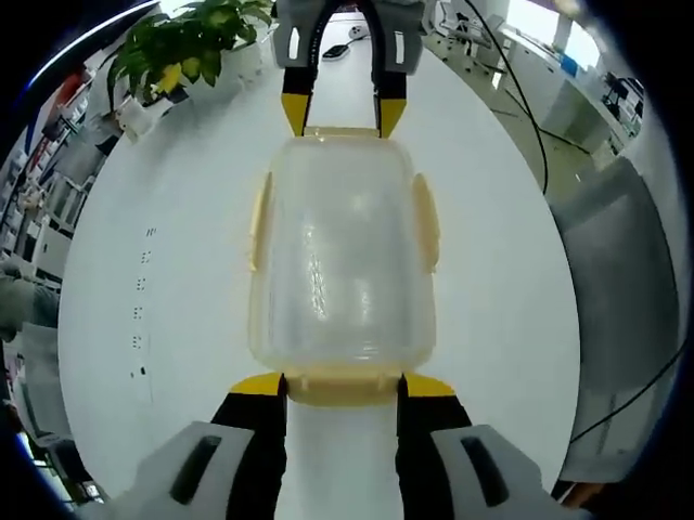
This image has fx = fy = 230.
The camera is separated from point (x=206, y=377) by 19.7 centimetres.
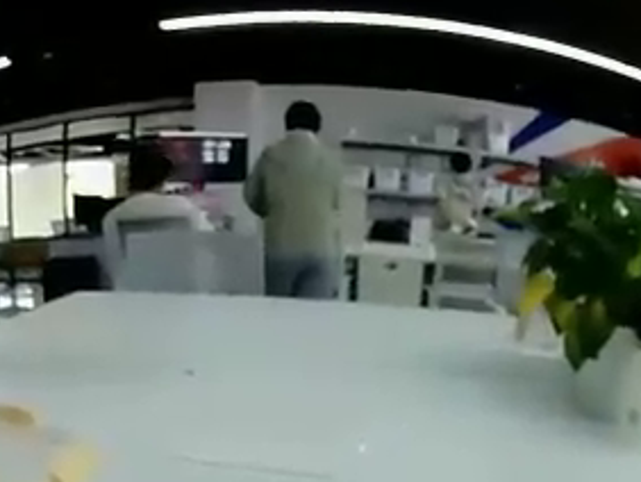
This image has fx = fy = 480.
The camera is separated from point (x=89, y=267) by 490.0 centimetres.
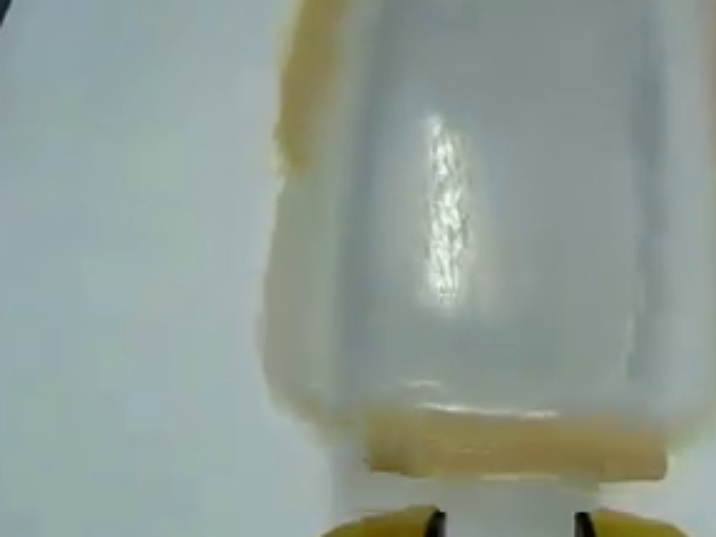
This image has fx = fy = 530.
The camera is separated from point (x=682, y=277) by 16.1 centimetres.
